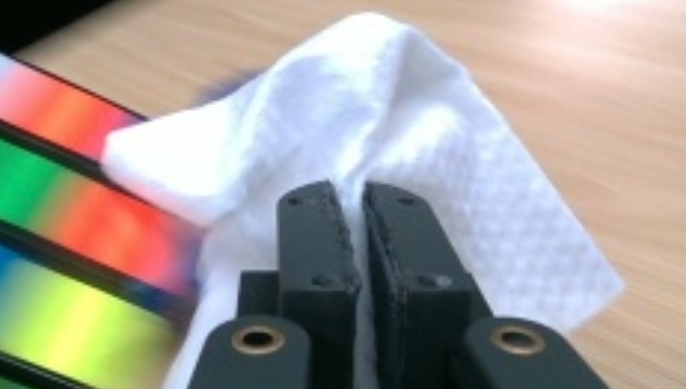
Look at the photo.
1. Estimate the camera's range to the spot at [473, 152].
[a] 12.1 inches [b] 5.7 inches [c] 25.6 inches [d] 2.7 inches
b
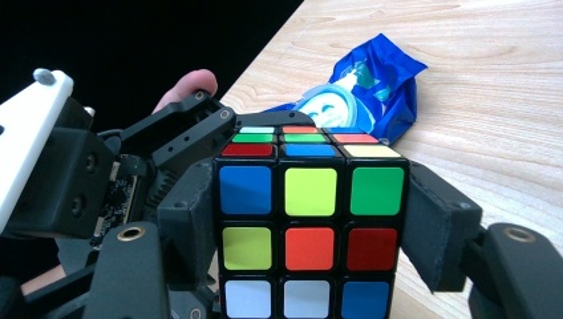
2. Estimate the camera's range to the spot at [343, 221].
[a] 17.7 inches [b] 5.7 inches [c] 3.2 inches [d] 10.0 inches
c
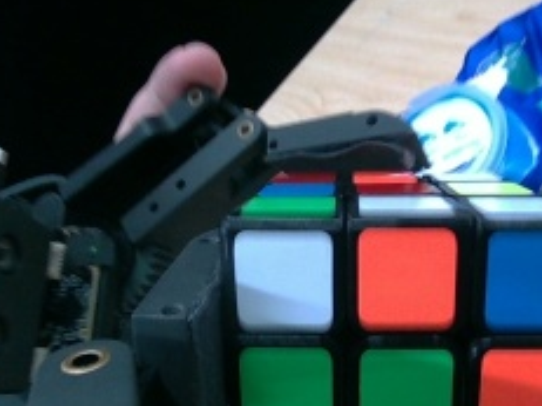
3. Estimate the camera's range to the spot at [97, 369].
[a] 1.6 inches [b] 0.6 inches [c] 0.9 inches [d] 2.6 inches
d
